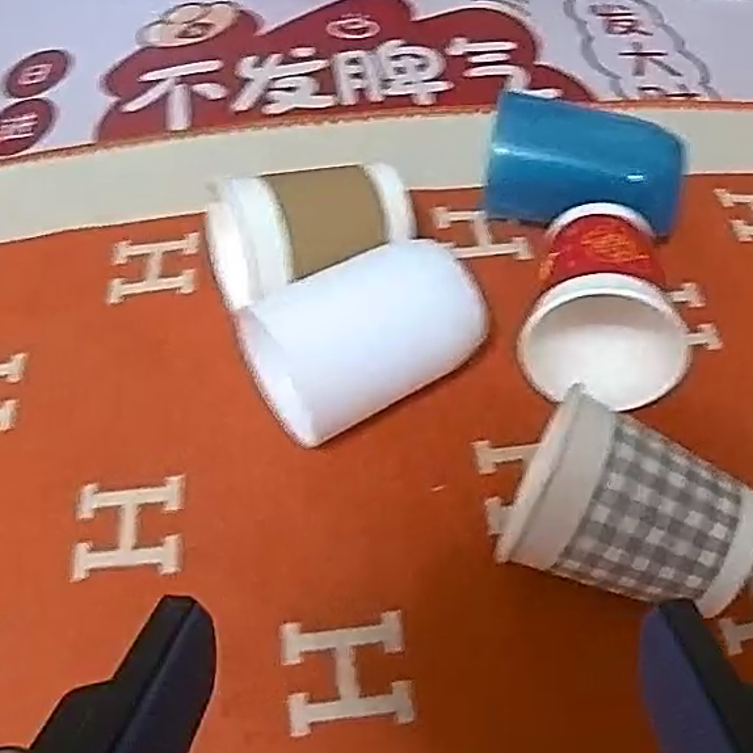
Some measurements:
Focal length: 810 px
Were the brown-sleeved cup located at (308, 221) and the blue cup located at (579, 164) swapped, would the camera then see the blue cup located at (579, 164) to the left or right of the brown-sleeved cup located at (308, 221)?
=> Left
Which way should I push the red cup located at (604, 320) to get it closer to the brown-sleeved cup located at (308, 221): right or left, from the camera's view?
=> Left
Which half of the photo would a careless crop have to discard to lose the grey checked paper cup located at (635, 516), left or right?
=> Right
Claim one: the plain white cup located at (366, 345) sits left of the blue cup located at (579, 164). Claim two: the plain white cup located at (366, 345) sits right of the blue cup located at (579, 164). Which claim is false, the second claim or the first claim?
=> The second claim
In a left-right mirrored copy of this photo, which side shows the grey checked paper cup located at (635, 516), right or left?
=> Left
